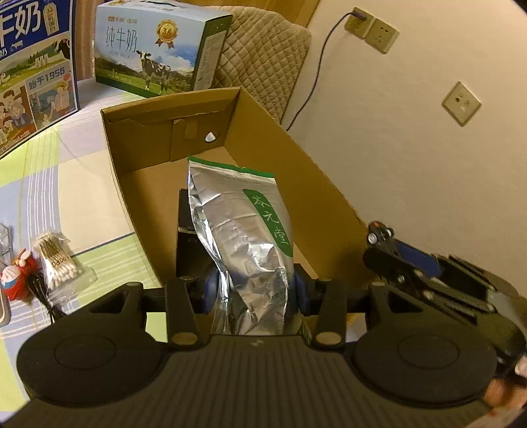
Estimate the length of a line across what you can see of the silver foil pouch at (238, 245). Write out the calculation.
Real size ≈ 5.2 cm
Endpoints: (206, 249), (292, 239)
Size in the image = √((292 - 206)² + (249 - 239)²) = 87 px
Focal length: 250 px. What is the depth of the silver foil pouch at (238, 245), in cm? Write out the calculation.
Distance = focal length × real size / size in the image = 250 × 5.2 / 87 = 14.9 cm
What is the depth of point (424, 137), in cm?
55.0
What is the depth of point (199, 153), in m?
0.422
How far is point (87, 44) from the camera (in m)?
0.800
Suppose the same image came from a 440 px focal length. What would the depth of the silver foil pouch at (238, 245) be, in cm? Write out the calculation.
Distance = focal length × real size / size in the image = 440 × 5.2 / 87 = 26.3 cm
